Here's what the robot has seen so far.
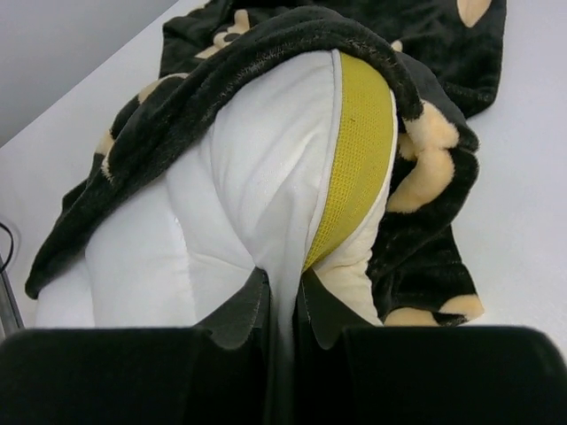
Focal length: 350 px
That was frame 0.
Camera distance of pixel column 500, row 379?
Looks like 3.1 cm.
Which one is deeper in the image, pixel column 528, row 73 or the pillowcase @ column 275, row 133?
The more distant is pixel column 528, row 73.
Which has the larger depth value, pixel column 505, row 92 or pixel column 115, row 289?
I think pixel column 505, row 92.
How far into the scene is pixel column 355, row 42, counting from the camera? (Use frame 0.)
Estimated at 13.7 cm.
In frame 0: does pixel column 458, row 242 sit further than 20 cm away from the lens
Yes
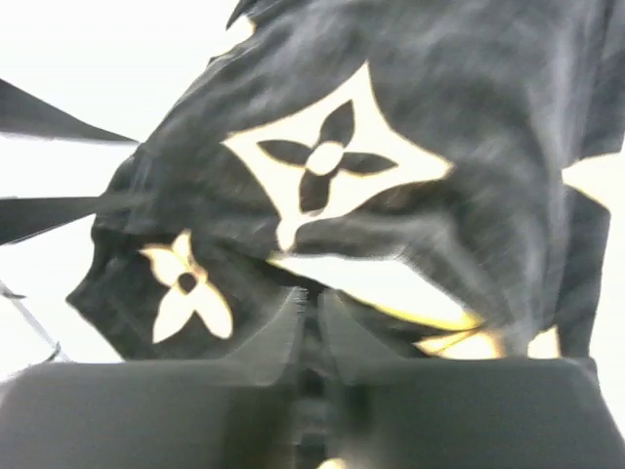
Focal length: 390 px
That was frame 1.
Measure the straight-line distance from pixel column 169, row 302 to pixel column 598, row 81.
Around 44.1 cm.
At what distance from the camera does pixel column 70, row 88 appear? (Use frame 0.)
The camera is 62.6 cm from pixel column 70, row 88.
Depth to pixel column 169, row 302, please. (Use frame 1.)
Somewhere near 41.0 cm.
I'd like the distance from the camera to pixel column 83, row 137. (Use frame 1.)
Estimated at 17.7 cm.
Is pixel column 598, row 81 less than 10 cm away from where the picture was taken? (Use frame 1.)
No
